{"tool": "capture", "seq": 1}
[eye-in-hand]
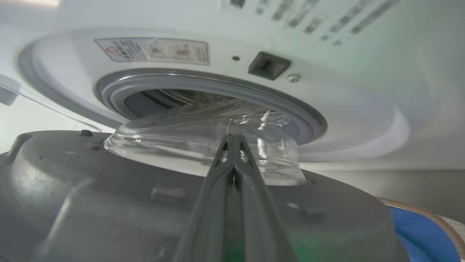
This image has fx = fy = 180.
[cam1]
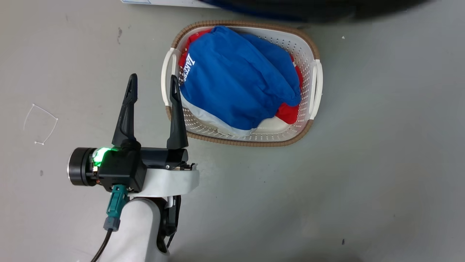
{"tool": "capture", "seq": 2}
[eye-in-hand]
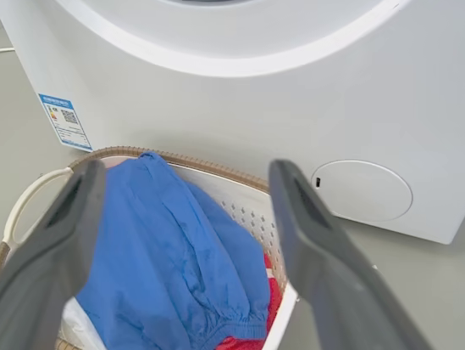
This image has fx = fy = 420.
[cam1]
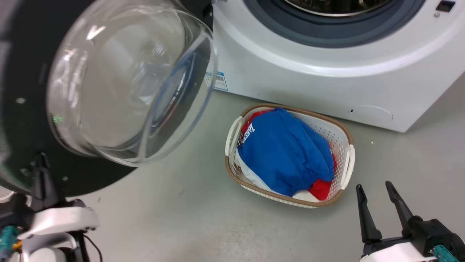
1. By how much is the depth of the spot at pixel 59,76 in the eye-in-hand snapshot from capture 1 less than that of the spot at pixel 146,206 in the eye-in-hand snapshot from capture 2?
294 mm.
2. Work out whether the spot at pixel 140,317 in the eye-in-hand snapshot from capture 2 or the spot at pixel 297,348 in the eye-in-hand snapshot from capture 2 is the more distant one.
The spot at pixel 297,348 in the eye-in-hand snapshot from capture 2.
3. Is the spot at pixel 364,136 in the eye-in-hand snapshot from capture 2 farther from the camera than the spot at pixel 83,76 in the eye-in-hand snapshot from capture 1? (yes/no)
Yes.
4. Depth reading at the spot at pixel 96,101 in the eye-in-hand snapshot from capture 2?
591 mm.
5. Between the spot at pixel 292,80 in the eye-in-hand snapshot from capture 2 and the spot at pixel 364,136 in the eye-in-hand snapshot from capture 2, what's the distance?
99 mm.
